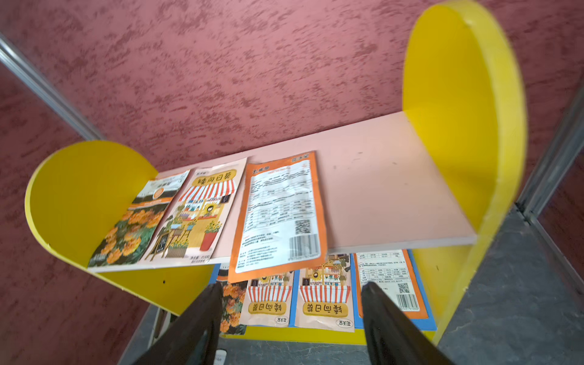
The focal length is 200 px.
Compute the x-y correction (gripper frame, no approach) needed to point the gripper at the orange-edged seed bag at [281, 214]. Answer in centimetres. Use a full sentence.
The alignment correction needed for the orange-edged seed bag at [281, 214] in the gripper frame is 0.9 cm left and 5.7 cm down.
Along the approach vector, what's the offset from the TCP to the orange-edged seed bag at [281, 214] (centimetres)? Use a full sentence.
The forward offset of the orange-edged seed bag at [281, 214] from the gripper's fingertips along the gripper's axis is 13.8 cm.
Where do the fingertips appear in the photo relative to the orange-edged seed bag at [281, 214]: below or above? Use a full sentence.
The fingertips appear below the orange-edged seed bag at [281, 214] in the photo.
